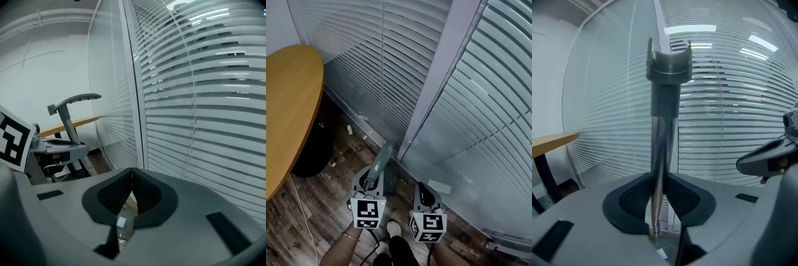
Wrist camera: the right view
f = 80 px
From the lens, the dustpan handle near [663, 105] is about 2.5 inches away.
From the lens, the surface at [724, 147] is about 9.3 inches away.
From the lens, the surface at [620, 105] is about 11.3 inches away.
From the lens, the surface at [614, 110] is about 11.6 inches away.
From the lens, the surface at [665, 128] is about 2.7 inches away.
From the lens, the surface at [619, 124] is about 11.9 inches away.
